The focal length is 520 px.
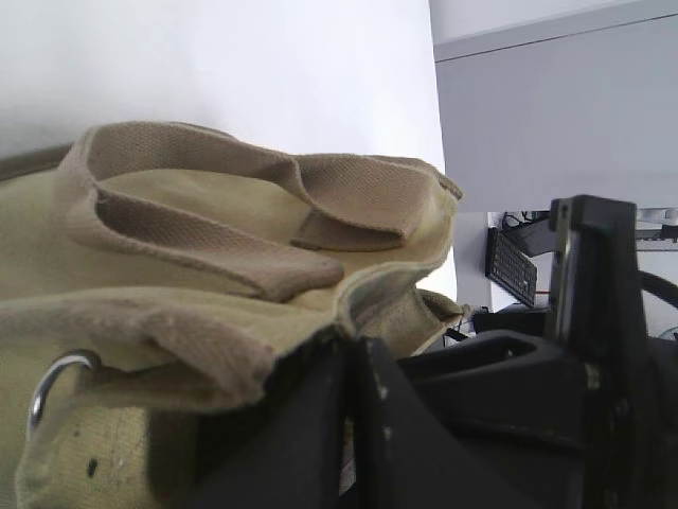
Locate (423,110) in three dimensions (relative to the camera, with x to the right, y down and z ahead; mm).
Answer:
(106, -159, 659)

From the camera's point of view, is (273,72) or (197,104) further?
(273,72)

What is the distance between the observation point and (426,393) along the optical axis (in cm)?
12.4

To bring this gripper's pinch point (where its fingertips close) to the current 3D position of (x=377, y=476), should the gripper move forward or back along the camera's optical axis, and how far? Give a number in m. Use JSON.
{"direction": "back", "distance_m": 0.052}

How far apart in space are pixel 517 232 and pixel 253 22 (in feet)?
4.084

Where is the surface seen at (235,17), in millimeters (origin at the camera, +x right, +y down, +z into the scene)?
(-76, -162, 386)

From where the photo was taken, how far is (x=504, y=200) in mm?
1274

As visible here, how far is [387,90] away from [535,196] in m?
0.772

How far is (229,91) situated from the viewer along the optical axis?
0.382 metres

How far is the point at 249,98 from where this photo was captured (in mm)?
400

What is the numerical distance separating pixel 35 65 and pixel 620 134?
113.5 centimetres

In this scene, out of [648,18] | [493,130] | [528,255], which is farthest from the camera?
[528,255]

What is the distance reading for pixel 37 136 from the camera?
0.892 feet

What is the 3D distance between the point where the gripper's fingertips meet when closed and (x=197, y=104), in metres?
0.287

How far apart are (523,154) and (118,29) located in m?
1.087

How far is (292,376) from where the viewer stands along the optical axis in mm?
96

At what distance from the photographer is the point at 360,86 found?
0.535 meters

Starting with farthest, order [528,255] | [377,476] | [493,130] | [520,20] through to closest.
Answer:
[528,255] > [493,130] > [520,20] > [377,476]

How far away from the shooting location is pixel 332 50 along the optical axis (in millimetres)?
491

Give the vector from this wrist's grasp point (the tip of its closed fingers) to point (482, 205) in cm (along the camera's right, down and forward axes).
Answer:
(35.6, -11.5, 118.6)

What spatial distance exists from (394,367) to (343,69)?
448 mm

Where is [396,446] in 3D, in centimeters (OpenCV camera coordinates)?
(0.8, 3.0, 7.5)

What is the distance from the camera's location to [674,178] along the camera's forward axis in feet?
3.493

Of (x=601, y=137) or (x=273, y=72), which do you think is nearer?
(x=273, y=72)

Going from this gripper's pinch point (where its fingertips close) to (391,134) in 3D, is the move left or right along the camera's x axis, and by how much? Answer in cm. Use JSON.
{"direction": "right", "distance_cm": 5.7}

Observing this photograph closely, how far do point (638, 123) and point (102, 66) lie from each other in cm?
110.1

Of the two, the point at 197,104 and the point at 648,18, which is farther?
the point at 648,18
